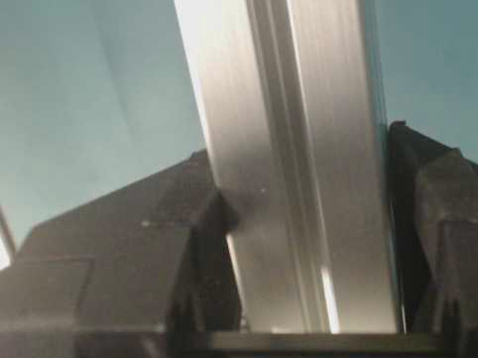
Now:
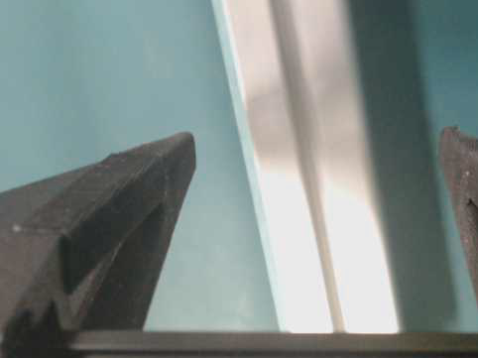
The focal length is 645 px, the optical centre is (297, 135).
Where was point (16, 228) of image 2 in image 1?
on the gripper
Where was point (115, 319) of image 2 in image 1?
on the gripper
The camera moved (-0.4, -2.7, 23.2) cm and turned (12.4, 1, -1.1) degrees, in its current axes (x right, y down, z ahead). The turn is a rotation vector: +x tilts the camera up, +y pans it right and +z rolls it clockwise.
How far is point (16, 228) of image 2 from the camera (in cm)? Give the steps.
In image 1: it moves with the camera, so can't triangulate
Depth ≈ 9.1 cm
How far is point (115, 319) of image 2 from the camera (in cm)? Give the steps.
In image 1: it moves with the camera, so can't triangulate
Depth ≈ 12.1 cm
